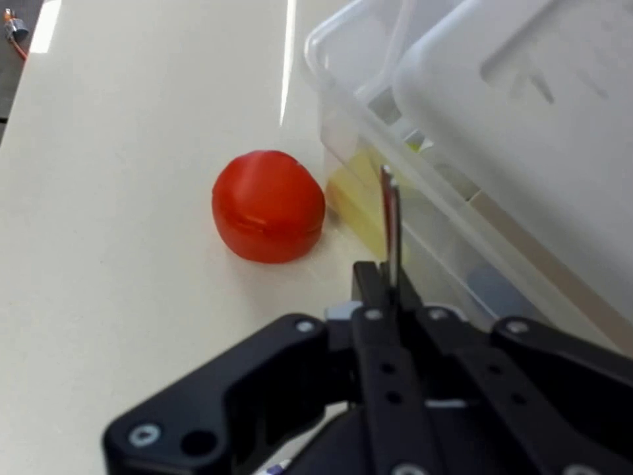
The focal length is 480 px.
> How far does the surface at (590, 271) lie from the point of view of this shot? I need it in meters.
0.151 metres.
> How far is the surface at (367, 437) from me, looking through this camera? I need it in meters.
0.081 metres.
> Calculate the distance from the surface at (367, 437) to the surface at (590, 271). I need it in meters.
0.105 metres.
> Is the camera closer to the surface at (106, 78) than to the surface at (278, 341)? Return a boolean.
False
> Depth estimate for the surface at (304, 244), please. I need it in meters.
0.246 metres.
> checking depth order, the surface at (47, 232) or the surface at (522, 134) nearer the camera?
The surface at (522, 134).
